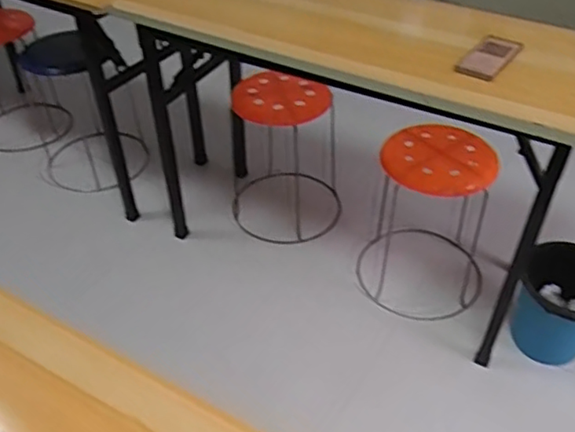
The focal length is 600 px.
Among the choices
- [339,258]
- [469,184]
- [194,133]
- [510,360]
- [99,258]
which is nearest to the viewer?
[469,184]

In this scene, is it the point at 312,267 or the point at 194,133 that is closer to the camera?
the point at 312,267

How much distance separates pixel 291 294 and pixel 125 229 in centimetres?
68.1

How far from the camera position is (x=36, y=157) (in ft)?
8.662

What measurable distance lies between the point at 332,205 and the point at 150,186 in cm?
65.8

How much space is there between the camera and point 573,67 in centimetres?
120.2

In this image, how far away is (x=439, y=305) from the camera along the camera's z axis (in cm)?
177.6

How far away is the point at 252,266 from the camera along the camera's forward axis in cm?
202.6

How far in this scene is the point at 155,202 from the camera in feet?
7.126

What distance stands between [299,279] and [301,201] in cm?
27.0

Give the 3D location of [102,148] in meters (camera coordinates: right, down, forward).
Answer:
(-0.690, -0.253, 2.237)

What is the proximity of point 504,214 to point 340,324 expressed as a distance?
1.925ft

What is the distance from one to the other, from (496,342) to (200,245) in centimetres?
101.6

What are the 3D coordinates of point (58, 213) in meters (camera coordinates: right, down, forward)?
(-0.934, -0.011, 2.445)

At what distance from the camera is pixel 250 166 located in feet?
7.592

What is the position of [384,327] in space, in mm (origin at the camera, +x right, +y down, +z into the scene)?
(287, 332, 1762)

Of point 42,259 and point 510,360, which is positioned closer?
point 510,360

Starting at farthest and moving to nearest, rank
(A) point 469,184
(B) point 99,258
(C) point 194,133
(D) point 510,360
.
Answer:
1. (C) point 194,133
2. (B) point 99,258
3. (D) point 510,360
4. (A) point 469,184

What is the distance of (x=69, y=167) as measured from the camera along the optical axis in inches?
93.85

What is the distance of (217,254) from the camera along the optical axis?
6.760 feet

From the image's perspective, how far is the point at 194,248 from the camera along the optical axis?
6.798 feet

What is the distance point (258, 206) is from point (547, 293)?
38.27 inches

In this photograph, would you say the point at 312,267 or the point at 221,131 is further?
the point at 221,131
